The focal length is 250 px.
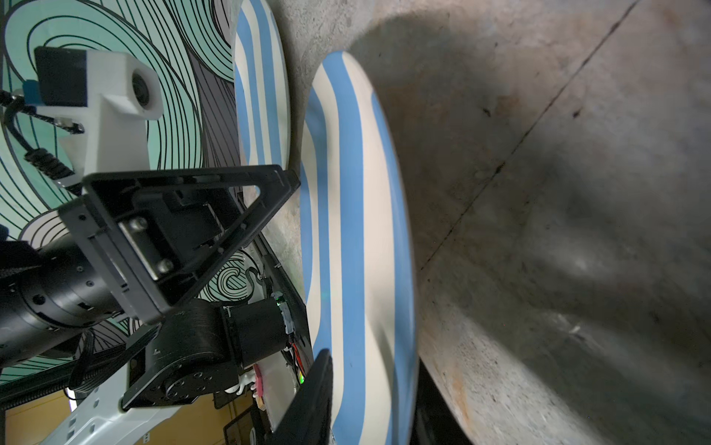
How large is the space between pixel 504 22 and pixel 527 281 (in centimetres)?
8.2

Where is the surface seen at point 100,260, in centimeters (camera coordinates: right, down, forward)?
(-12.9, 1.9, 12.2)

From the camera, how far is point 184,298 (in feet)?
0.391

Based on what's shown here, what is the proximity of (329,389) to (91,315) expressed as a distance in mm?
170

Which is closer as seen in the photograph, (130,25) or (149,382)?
(149,382)

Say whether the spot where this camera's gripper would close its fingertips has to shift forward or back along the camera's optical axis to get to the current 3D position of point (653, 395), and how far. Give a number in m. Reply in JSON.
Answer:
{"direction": "back", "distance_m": 0.028}

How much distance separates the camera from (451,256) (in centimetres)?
11.2

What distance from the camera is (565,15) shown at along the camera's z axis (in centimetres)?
6.9

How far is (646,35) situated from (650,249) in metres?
0.048

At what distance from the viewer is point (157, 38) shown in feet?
1.242

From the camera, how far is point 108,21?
34.8 centimetres

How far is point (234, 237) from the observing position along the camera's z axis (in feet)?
0.425

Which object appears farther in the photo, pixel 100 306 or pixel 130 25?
pixel 130 25

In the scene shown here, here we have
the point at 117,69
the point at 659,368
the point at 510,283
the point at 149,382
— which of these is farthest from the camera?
the point at 149,382

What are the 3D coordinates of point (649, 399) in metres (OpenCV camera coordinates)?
(0.077, 0.046, 0.068)

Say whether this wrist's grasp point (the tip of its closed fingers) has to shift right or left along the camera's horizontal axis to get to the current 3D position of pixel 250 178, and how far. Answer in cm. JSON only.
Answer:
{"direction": "left", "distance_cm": 5.9}

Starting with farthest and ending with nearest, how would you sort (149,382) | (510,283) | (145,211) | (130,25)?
(130,25)
(149,382)
(145,211)
(510,283)

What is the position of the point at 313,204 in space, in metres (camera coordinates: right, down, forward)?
(-0.038, -0.010, 0.183)

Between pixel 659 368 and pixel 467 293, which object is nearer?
pixel 659 368

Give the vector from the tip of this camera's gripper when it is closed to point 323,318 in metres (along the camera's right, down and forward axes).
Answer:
(-0.029, 0.017, 0.085)

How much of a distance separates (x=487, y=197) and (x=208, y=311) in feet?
0.974

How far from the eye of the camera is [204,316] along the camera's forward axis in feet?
0.854

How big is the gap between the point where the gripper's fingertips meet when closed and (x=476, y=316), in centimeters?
5.2

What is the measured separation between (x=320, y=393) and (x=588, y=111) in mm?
104

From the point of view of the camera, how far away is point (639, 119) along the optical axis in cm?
6.1

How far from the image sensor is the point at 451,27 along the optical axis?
0.313 ft

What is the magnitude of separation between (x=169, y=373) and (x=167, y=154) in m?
0.367
